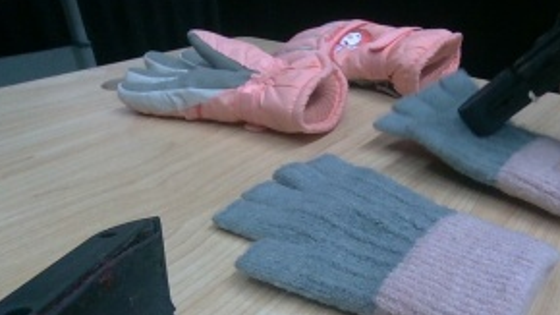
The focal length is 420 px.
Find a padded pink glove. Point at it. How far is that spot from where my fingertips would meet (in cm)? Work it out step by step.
Where the fingertips would meet: at (369, 248), depth ≈ 11.4 cm
Padded pink glove: at (406, 57), depth ≈ 37.3 cm
Ahead = object depth − fingertip depth = 37.3 − 11.4 = 25.9 cm
Right of the fingertips ≈ 5.5 cm
Down from the fingertips ≈ -15.3 cm
Total distance = √(ahead² + right² + down²) = √(25.9² + 5.5² + (-15.3)²) = 30.6 cm
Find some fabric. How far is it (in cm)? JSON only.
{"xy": [360, 246], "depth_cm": 19.5}
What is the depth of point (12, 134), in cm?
32.4
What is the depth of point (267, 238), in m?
0.20
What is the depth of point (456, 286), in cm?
16.2
